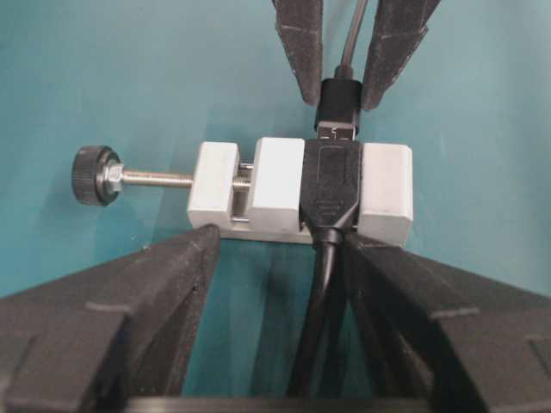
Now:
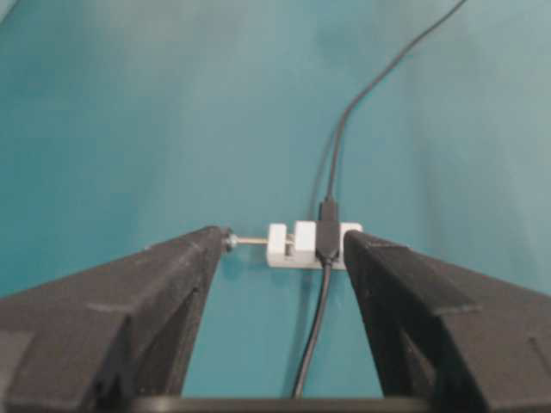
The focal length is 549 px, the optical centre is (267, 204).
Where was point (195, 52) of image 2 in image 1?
out of view
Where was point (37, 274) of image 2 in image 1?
out of view
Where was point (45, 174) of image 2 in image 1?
out of view
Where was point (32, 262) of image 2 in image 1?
out of view
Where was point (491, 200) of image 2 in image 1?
out of view
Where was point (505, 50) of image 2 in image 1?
out of view
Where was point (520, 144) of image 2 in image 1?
out of view
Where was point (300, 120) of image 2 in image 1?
out of view
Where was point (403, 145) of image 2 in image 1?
out of view
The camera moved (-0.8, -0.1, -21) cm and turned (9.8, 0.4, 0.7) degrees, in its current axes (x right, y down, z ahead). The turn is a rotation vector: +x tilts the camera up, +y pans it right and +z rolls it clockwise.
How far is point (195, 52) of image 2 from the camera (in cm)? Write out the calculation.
Match in image 1: out of view, so can't triangulate
Depth ≈ 51.6 cm
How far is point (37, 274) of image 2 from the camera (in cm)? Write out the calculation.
Match in image 1: out of view, so can't triangulate
Depth ≈ 37.2 cm
